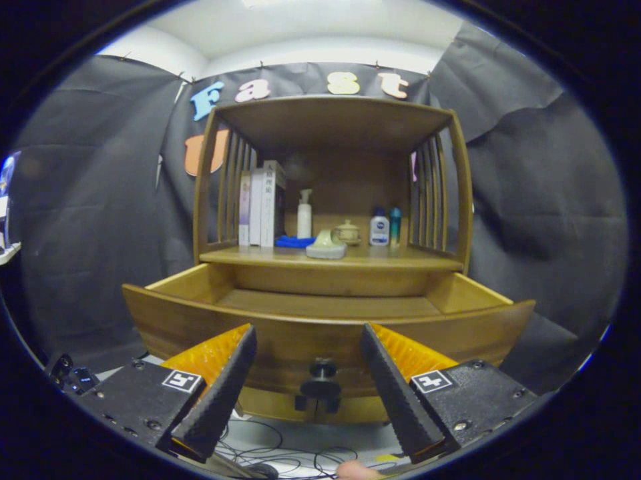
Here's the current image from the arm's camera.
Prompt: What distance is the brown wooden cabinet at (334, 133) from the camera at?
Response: 21.6 in.

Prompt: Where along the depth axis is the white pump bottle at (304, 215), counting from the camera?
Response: 26.2 in.

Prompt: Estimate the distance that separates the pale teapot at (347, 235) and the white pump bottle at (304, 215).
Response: 6.0 in.

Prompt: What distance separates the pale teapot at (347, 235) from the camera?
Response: 24.9 in.

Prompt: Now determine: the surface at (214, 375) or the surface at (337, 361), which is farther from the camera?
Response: The surface at (337, 361).

